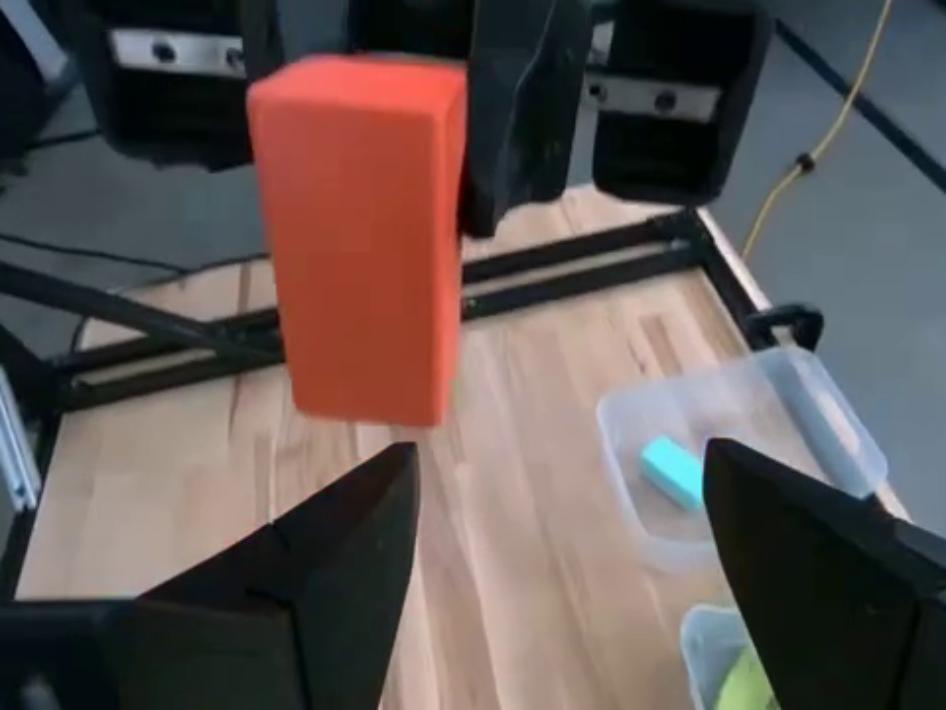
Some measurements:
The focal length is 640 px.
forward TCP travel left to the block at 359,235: 1 in
